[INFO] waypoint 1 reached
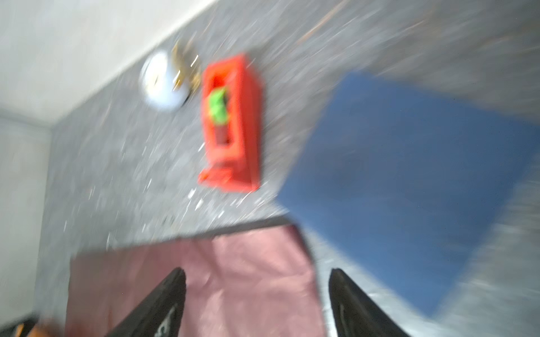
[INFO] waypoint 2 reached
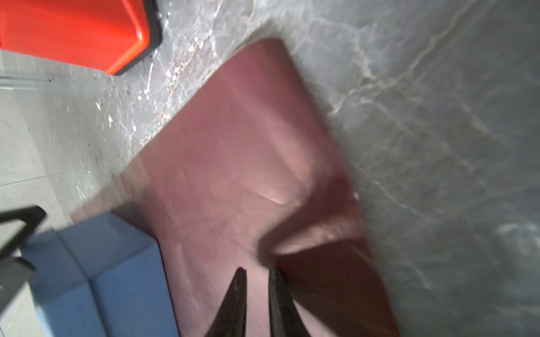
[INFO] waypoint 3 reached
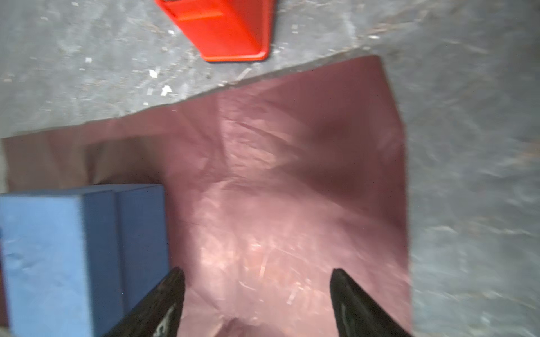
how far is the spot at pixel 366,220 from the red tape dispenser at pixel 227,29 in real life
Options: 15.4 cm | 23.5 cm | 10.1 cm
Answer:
15.4 cm
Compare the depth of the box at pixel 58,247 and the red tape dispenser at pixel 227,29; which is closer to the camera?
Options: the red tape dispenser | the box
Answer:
the red tape dispenser
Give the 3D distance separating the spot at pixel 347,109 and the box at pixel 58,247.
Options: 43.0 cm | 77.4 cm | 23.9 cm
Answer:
23.9 cm
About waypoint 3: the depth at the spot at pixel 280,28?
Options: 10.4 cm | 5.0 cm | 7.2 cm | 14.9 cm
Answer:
14.9 cm
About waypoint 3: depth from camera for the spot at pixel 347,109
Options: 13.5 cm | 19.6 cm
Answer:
13.5 cm
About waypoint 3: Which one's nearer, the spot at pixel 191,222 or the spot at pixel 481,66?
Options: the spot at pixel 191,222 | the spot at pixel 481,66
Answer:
the spot at pixel 481,66
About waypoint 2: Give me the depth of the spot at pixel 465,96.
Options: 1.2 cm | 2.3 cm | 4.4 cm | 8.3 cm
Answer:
4.4 cm
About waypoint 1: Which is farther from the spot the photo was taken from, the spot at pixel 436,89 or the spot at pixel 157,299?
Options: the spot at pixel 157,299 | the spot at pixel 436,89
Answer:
the spot at pixel 436,89
